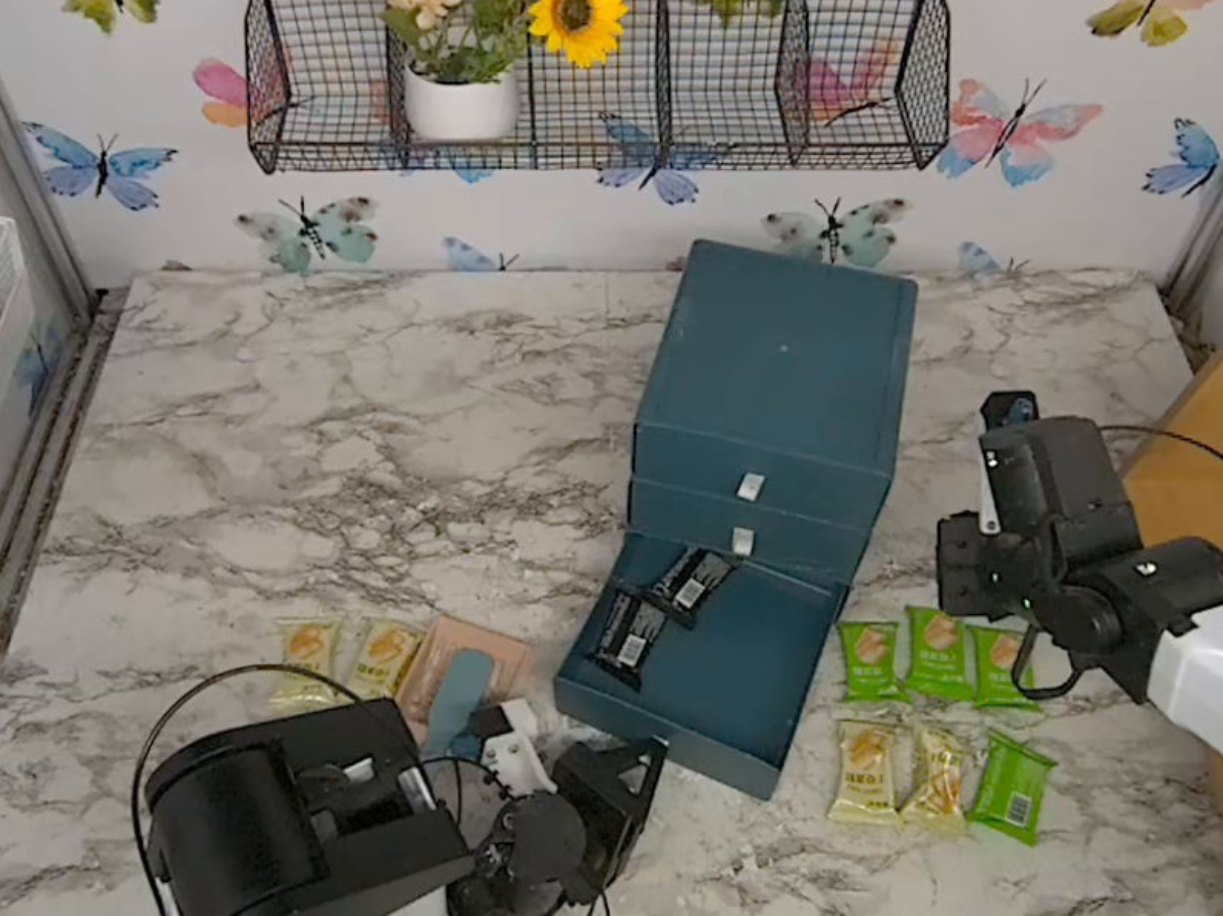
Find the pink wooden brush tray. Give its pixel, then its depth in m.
(453, 669), 0.951 m
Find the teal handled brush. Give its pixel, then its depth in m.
(464, 691), 0.934 m
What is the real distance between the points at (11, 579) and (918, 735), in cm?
79.6
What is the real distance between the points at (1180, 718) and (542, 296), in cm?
79.1
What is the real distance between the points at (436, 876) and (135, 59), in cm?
81.5
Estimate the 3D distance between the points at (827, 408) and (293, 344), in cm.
58.9
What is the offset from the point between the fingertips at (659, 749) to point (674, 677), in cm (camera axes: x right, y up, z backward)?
1.7, 4.0, -6.5
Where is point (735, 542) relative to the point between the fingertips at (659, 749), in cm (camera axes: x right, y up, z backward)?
6.1, 15.7, -1.7
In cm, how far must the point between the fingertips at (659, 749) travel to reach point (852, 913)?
17.9
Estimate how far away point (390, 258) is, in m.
1.259
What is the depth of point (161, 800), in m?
0.509
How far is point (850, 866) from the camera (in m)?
0.861
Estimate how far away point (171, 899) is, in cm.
53.2
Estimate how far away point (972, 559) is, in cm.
76.5
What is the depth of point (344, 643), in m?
0.975
